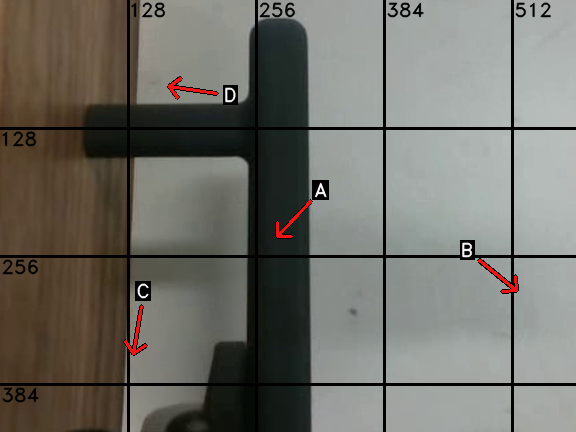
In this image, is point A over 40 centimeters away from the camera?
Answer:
No
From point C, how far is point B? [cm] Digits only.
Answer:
12.2
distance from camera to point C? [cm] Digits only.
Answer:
25.7
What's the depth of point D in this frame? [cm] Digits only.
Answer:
27.9
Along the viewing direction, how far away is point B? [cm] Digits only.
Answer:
25.4
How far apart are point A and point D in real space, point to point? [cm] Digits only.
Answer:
13.2
